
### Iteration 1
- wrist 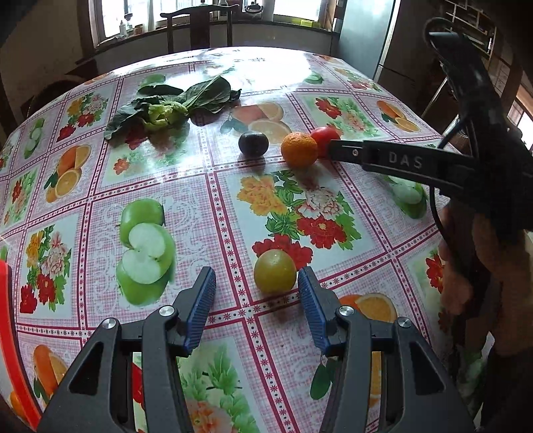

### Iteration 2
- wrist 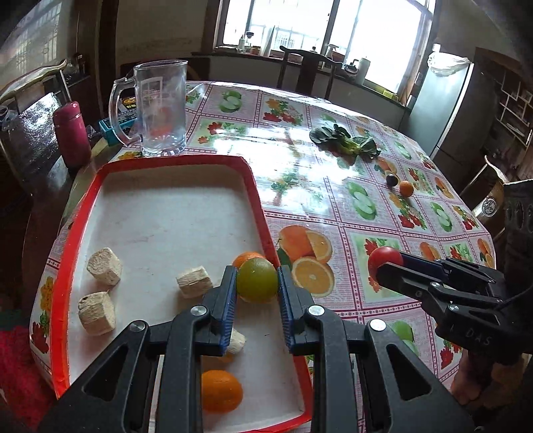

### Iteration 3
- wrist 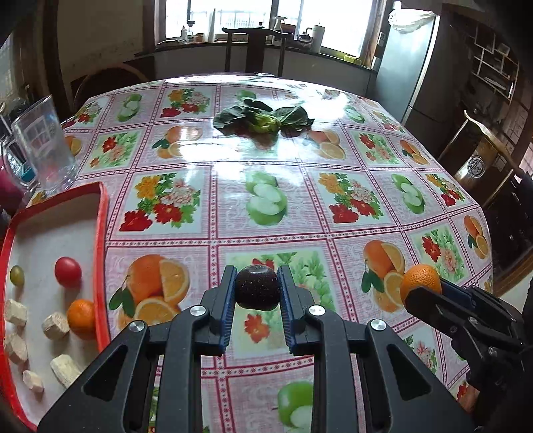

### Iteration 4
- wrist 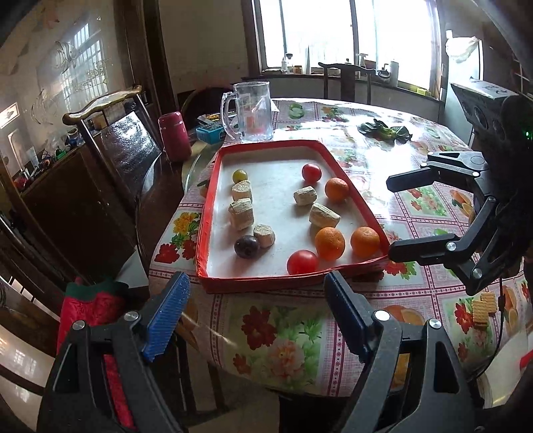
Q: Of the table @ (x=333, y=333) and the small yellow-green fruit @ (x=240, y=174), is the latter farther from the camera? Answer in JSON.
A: {"result": true}
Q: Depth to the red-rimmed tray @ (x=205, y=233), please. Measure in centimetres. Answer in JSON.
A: {"result_cm": 23.7}
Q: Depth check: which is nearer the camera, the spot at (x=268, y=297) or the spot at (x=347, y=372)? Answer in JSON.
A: {"result": "spot at (x=347, y=372)"}
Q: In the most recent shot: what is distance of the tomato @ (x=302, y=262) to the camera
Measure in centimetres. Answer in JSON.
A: {"result_cm": 19.0}
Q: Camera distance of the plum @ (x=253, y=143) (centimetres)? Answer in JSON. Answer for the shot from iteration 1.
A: {"result_cm": 17.7}
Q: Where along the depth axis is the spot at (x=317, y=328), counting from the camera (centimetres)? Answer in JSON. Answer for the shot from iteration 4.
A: {"result_cm": 16.4}
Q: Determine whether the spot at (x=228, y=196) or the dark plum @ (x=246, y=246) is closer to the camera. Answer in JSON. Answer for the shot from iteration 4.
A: {"result": "dark plum @ (x=246, y=246)"}
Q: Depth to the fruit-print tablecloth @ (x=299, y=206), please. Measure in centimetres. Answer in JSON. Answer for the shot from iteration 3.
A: {"result_cm": 24.2}
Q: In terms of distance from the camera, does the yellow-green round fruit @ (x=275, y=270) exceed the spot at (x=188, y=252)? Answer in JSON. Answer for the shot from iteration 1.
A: {"result": false}
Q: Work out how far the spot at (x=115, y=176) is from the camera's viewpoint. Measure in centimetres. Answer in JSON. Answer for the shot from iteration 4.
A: {"result_cm": 55.6}
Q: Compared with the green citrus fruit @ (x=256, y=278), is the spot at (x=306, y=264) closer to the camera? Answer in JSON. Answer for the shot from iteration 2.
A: {"result": false}
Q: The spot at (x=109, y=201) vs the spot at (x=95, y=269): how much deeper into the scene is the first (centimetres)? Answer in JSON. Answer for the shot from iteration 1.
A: {"result_cm": 3.3}
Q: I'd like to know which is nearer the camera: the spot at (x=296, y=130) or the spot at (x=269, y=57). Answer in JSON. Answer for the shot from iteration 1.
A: {"result": "spot at (x=296, y=130)"}
